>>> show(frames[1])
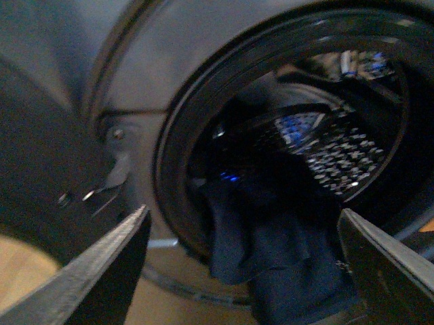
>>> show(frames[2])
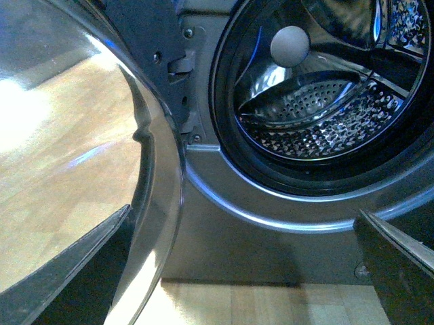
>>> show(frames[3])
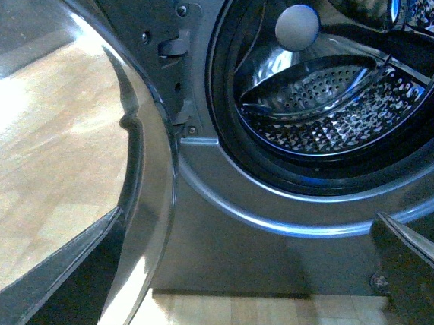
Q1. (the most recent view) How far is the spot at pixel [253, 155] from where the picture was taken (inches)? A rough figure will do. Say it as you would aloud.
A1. Eighteen inches

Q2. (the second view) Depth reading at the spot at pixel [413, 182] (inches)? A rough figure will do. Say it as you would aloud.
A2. Eighteen inches

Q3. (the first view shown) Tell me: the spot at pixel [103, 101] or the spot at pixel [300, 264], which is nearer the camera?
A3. The spot at pixel [103, 101]

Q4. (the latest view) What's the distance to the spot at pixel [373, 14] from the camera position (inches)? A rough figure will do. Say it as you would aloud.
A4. Twenty-nine inches

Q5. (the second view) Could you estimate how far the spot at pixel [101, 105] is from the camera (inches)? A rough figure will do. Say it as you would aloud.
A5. Eight inches

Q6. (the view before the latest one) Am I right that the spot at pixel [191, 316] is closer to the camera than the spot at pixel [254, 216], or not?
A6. No

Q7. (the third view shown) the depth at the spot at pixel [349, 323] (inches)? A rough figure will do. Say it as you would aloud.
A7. Twenty-four inches

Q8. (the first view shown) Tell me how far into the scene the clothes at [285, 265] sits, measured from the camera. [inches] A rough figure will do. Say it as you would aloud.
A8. Fifteen inches

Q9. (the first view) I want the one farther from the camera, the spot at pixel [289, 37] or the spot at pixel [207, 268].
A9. The spot at pixel [207, 268]

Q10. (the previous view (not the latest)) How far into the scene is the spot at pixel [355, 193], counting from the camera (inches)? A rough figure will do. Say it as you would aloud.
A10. Nineteen inches

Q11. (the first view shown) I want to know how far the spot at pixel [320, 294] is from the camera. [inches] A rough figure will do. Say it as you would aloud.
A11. Fifteen inches

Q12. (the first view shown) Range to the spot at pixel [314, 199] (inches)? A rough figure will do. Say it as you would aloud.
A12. Twenty inches

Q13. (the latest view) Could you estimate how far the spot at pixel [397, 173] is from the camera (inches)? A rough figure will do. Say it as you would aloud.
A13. Nineteen inches

